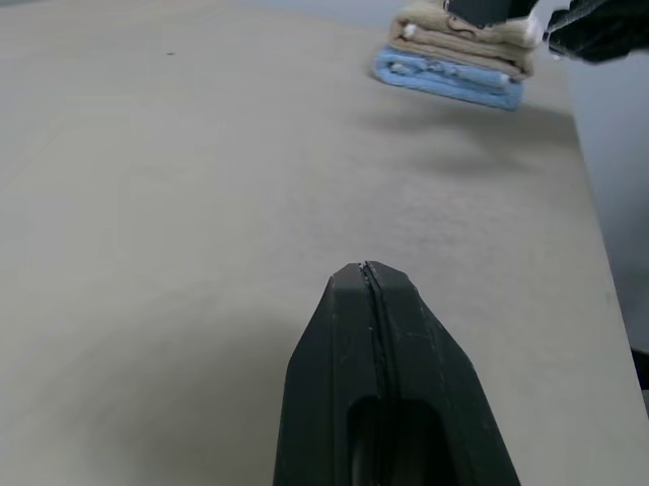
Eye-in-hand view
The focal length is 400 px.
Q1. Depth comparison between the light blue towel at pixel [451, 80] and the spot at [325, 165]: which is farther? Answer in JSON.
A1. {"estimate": "light blue towel at pixel [451, 80]"}

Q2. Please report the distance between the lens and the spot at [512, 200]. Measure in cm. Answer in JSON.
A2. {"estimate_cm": 27.6}

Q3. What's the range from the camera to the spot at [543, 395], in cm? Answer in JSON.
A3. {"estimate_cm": 16.5}

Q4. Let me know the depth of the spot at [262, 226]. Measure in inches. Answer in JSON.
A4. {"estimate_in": 9.1}

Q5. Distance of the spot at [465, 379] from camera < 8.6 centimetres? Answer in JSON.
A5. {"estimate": true}

